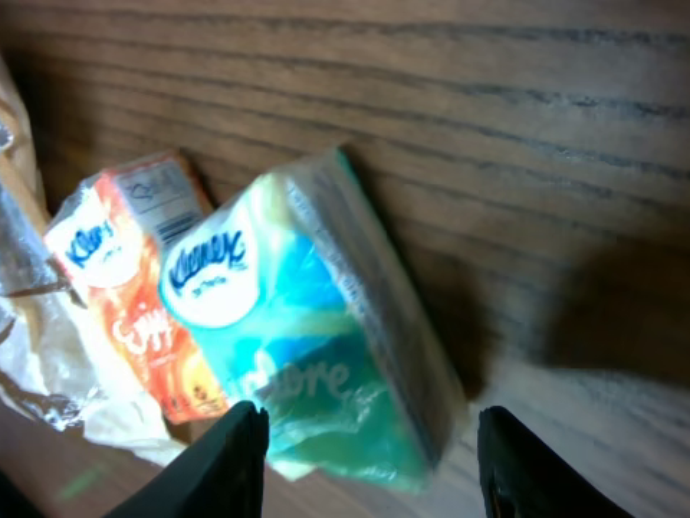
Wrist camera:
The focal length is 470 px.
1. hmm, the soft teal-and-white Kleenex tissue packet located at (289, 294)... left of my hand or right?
left
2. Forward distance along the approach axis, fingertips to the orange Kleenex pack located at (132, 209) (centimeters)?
about 4 cm
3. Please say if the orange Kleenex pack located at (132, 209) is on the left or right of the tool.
left
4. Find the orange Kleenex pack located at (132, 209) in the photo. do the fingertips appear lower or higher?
lower
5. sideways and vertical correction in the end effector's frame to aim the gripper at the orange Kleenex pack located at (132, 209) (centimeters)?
7 cm left / 3 cm up
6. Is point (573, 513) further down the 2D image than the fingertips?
yes
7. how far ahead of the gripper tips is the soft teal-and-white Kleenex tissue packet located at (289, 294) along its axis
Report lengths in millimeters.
about 9 mm
